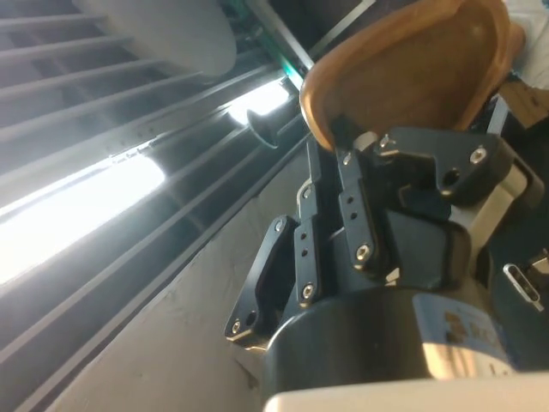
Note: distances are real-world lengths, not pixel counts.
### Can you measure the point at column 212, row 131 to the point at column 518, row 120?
About 1.73 metres

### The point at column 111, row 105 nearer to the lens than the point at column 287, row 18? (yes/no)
Yes

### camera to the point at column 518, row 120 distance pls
About 2.87 metres

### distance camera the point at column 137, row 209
About 2.43 metres

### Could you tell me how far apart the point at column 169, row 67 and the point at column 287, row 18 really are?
About 1.34 metres

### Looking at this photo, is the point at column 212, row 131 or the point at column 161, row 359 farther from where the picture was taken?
The point at column 212, row 131

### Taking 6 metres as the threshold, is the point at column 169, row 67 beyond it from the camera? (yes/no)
No

